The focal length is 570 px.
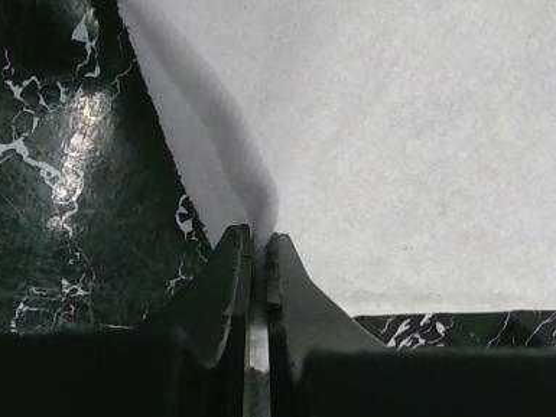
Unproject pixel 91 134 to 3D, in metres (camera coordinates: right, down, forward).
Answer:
(-0.066, -0.026, 0.196)

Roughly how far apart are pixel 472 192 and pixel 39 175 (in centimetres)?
21.2

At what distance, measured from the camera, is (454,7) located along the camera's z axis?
234 millimetres

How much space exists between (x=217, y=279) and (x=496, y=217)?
24.8 centimetres

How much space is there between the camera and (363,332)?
7.9 cm

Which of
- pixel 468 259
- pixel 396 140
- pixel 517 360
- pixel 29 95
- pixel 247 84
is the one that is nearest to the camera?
pixel 517 360

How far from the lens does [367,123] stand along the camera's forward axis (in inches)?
9.59

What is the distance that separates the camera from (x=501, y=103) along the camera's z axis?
27.5cm

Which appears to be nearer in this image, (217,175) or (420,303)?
(217,175)

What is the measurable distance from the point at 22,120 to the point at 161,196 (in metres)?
0.06

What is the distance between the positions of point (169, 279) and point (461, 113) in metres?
0.15

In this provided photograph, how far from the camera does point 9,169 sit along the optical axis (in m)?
0.19

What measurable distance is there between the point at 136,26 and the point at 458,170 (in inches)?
6.95

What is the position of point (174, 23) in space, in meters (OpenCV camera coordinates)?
(-0.036, -0.063, 0.188)

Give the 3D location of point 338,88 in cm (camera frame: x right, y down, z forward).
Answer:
(2.5, -4.9, 22.9)

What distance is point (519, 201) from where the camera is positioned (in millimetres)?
320

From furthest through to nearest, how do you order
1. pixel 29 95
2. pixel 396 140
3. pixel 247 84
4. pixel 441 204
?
pixel 441 204, pixel 396 140, pixel 247 84, pixel 29 95

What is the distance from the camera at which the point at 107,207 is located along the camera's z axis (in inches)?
8.40

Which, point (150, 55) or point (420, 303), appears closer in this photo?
point (150, 55)

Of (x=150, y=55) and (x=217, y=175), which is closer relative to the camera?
(x=150, y=55)

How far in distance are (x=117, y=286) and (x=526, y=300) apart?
274 mm

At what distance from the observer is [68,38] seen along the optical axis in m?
0.18

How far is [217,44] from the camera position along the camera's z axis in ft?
0.65
